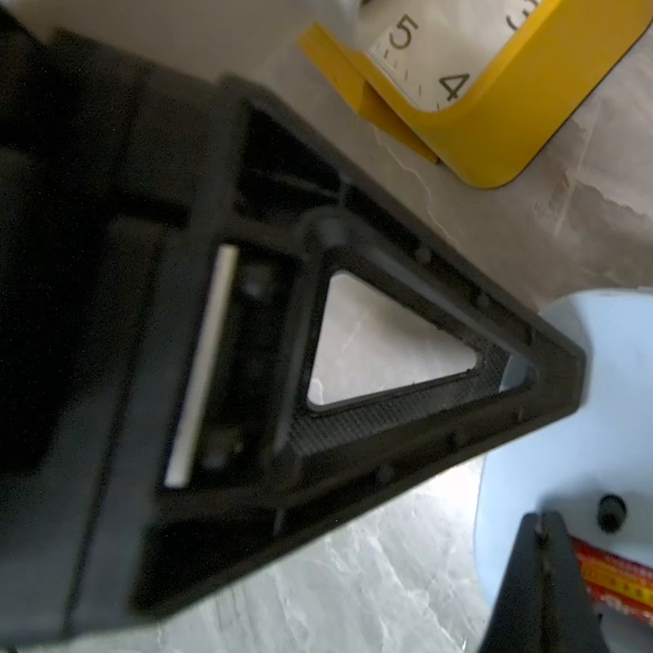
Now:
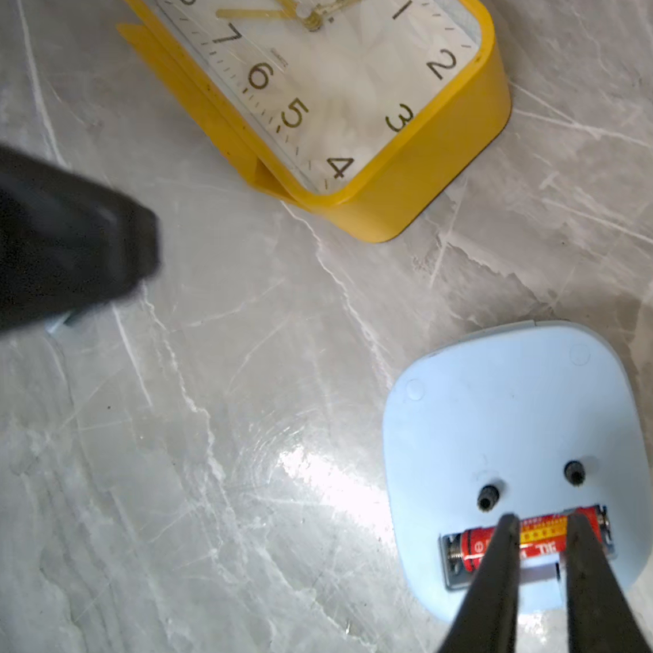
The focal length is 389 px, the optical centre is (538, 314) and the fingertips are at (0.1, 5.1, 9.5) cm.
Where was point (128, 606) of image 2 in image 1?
[252, 580]
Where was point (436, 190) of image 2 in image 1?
[566, 112]
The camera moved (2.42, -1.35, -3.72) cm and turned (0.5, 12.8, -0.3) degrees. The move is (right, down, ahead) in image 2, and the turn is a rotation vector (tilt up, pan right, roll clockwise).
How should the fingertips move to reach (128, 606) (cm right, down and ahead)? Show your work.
Match in image 1: (252, 580)
Lens distortion: small
Corrected for the turn = (252, 580) rotated by (-0.5, -12.8, 0.3) degrees = (84, 646)
Disparity in x = 84 - 128 = -44 px
Pixels from centre = 84 - 538 = -454 px
Depth = (focal length * move right - pixels from centre * move ahead) / disparity = (389 * 2.42 - (-454) * (-3.72)) / (-44) = (941.38 - 1688.88) / (-44) = -747.5 / (-44) = 17.0 cm
Right of the camera: about -18.1 cm
Down from the camera: about 11.9 cm
Offset = (right, down, depth) - fingertips = (-18.1, 11.9, 17.0) - (0.1, 5.1, 9.5) = (-18.2, 6.8, 7.5) cm
Between the fingers? no
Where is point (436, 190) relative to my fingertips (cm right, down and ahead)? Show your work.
Match in image 1: (566, 112)
Lens distortion: small
Corrected for the turn = (566, 112) rotated by (-0.5, -12.8, 0.3) degrees = (480, 114)
Disparity in y = 114 - 190 = -76 px
Pixels from centre = 114 - 314 = -200 px
Depth = (focal length * move down - pixels from centre * move ahead) / disparity = (389 * (-1.35) - (-200) * (-3.72)) / (-76) = (-525.15 - 744) / (-76) = -1269.15 / (-76) = 16.7 cm
Right of the camera: about -4.4 cm
Down from the camera: about -5.0 cm
Offset = (right, down, depth) - fingertips = (-4.4, -5.0, 16.7) - (0.1, 5.1, 9.5) = (-4.5, -10.1, 7.2) cm
Between the fingers? no
